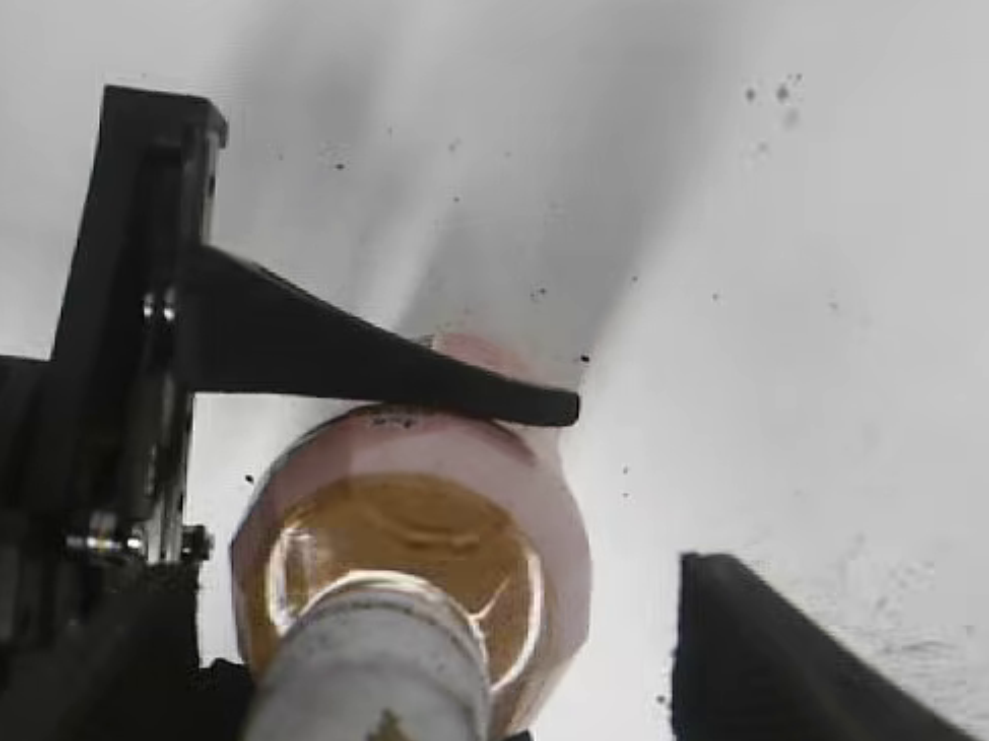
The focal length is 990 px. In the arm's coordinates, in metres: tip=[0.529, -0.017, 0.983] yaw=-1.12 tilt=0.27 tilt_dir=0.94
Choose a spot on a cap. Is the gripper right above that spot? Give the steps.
Cap: pixel (368, 735)
Going straight down, the gripper lands at: (446, 617)
Offset right in the picture ~ -0.008 m
Offset up in the picture ~ -0.010 m
Picture right, in the arm's axes = (cos(yaw), sin(yaw)) = (cos(-1.12), sin(-1.12)) = (0.436, -0.900)
Picture up, in the arm's axes = (-sin(yaw), cos(yaw)) = (0.900, 0.436)
Move = offset right * picture right + offset up * picture up = -0.008 * (0.436, -0.900) + (-0.010) * (0.900, 0.436) = (-0.012, 0.003) m
Goal = tip + move = (0.529, -0.017) + (-0.012, 0.003) = (0.517, -0.014) m
Length of the move = sqrt((-0.012)**2 + 0.003**2) = 0.012 m
Lined up (within 0.02 m)? 0.012 < 0.02, so yes
